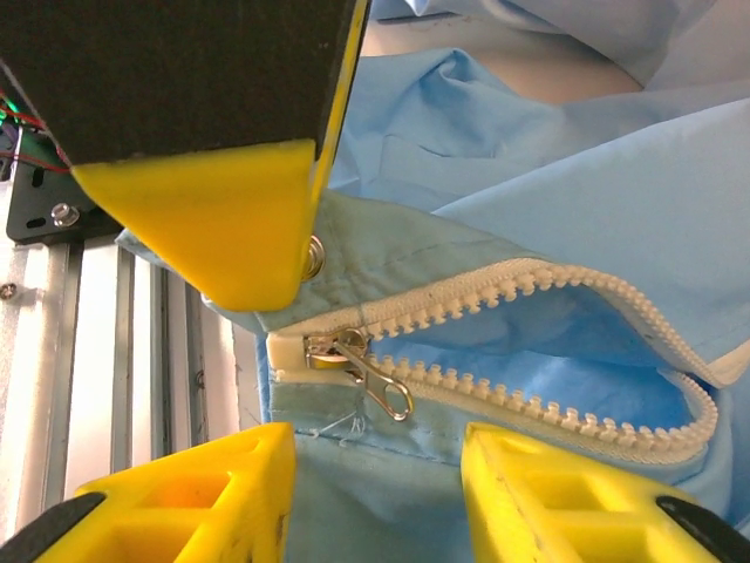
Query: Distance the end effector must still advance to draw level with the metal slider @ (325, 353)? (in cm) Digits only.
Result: 0.7
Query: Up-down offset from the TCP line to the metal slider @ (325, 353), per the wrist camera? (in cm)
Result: 1.8 up
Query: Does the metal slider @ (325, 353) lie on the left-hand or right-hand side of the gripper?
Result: left
